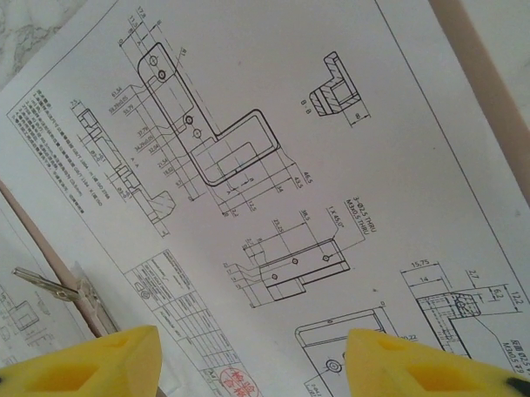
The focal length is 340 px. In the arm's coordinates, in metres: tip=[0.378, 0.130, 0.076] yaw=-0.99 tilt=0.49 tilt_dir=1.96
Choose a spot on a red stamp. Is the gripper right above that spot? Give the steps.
Red stamp: pixel (237, 382)
Going straight down, the gripper lands at: (323, 252)
Error right in the picture ≈ -0.046 m
Error up in the picture ≈ -0.095 m
Picture right, in the arm's axes = (cos(yaw), sin(yaw)) = (cos(-0.99), sin(-0.99)) = (0.549, -0.836)
Picture up, in the arm's axes = (-sin(yaw), cos(yaw)) = (0.836, 0.549)
Move = error right × picture right + error up × picture up = -0.046 × (0.549, -0.836) + (-0.095) × (0.836, 0.549) = (-0.105, -0.014) m
Target = tip + move = (0.378, 0.130) + (-0.105, -0.014) = (0.273, 0.116) m
Distance to move = √((-0.105)² + (-0.014)²) = 0.106 m
Lined up (within 0.02 m)? 0.106 ≥ 0.02, so no
